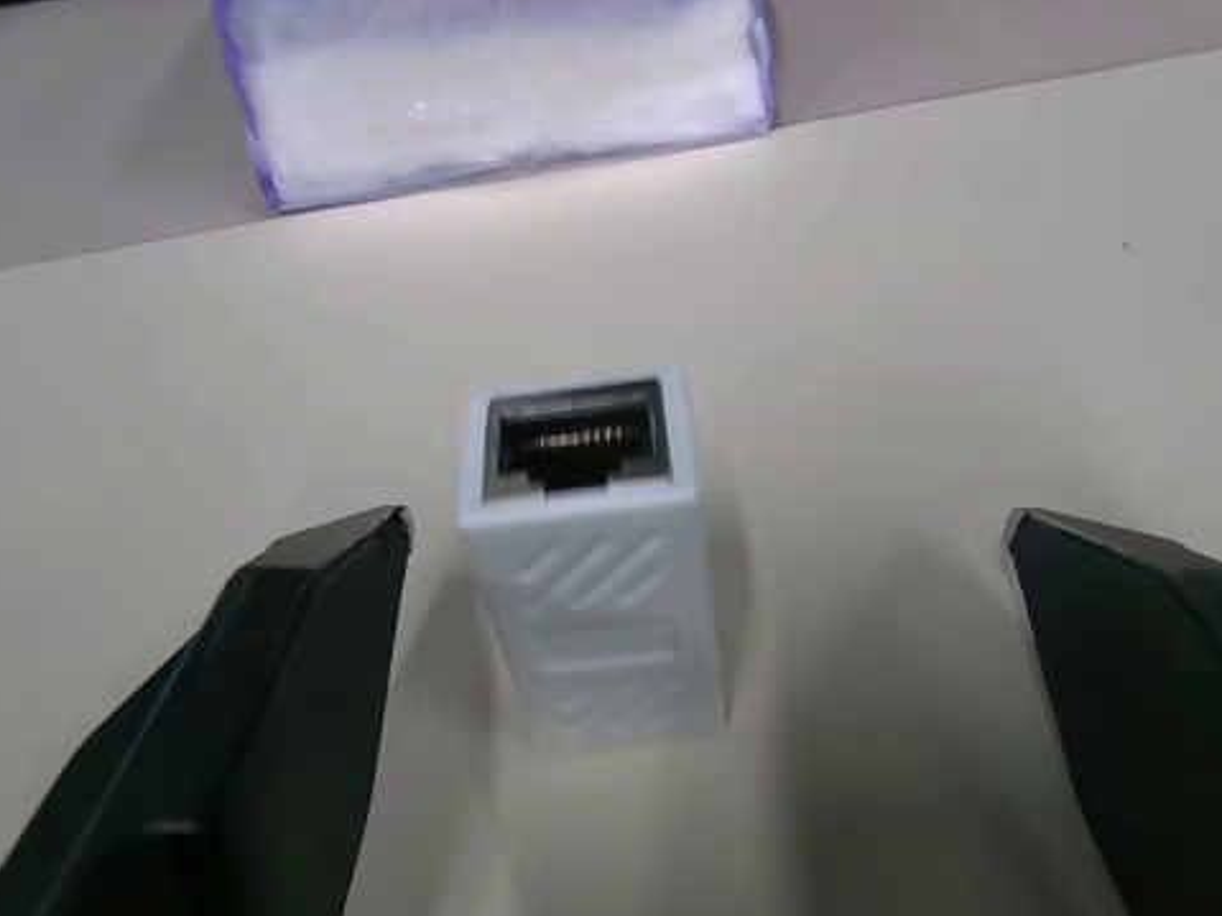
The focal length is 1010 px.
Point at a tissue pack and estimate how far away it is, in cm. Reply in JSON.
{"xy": [493, 29], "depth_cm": 15.2}
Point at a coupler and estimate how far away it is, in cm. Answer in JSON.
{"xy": [590, 552], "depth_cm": 8.4}
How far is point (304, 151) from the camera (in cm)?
16.7
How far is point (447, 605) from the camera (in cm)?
11.0
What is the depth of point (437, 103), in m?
0.158
